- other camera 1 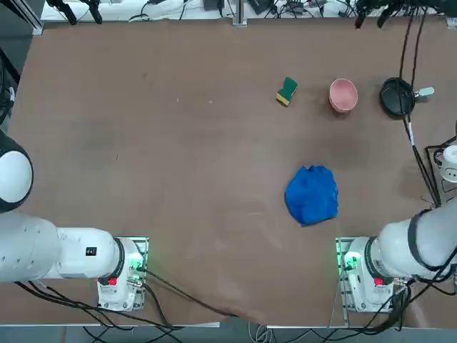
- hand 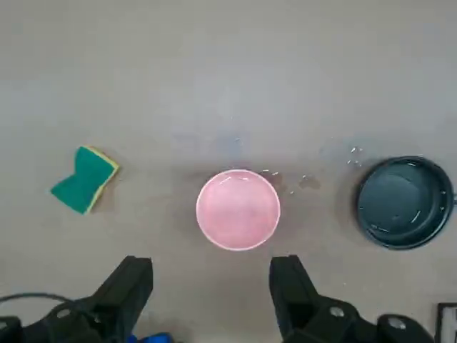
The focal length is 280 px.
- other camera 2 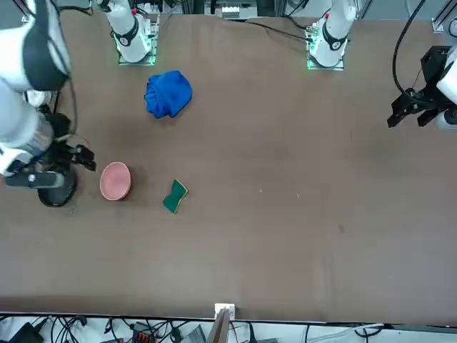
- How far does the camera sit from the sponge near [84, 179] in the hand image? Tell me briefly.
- The depth is 48.2cm.
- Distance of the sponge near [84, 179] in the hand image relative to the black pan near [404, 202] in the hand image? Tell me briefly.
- About 56.9cm apart.
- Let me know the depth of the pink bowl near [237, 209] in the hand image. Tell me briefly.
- I'd say 48.6cm.
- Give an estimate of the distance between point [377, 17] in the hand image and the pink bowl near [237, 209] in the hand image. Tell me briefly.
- The distance is about 39.1cm.
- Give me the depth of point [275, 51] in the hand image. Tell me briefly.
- Estimated at 45.5cm.
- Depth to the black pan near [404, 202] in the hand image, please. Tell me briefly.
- 48.9cm.
